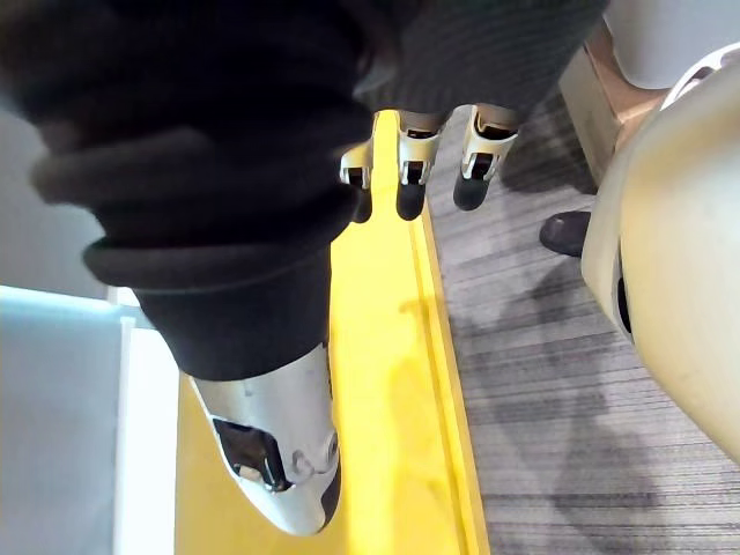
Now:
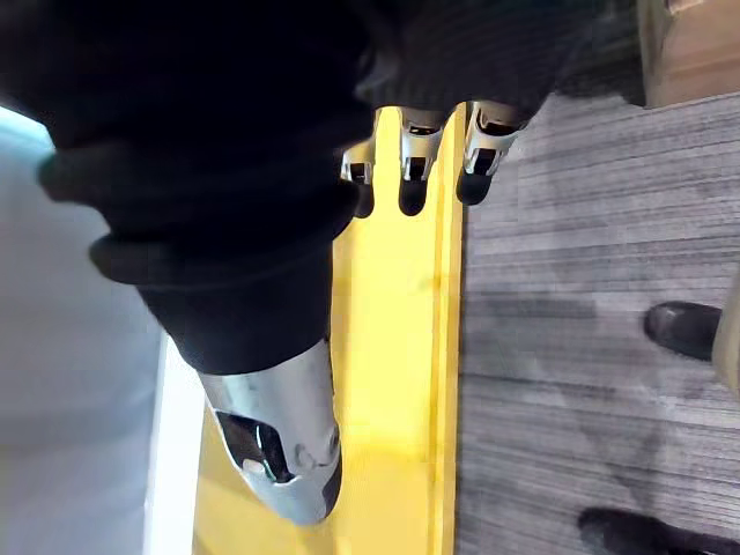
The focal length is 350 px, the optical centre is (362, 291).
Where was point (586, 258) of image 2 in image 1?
[601, 346]
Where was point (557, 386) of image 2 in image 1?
[621, 498]
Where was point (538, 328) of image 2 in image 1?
[576, 432]
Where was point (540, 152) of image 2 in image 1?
[516, 245]
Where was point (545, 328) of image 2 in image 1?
[584, 431]
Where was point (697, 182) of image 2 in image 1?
hidden
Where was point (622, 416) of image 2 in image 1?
[702, 520]
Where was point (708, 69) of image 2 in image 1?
hidden
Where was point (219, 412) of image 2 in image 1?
on the gripper
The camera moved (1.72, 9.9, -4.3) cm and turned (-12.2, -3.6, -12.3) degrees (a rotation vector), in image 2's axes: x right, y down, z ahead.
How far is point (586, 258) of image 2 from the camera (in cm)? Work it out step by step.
Same point in image 1: (601, 346)
Lens distortion: small
With the camera's turn undone = (601, 346) rotated by (12.2, 3.6, 12.3) degrees = (618, 325)
Parallax in y = 325 − 258 = 67 px
Pixels from centre = 325 − 291 = 34 px
Depth = (focal length × move down − pixels from centre × move ahead) ÷ parallax = (350 × 9.9 − 34 × (-4.3)) ÷ 67 = (3465 − (-146.2)) ÷ 67 = 3611.2 ÷ 67 = 53.9 cm
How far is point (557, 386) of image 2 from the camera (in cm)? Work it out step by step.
Same point in image 1: (621, 498)
Lens distortion: small
With the camera's turn undone = (621, 498) rotated by (12.2, 3.6, 12.3) degrees = (585, 461)
Parallax in y = 461 − 386 = 75 px
Pixels from centre = 461 − 291 = 170 px
Depth = (focal length × move down − pixels from centre × move ahead) ÷ parallax = (350 × 9.9 − 170 × (-4.3)) ÷ 75 = (3465 − (-731)) ÷ 75 = 4196 ÷ 75 = 55.9 cm
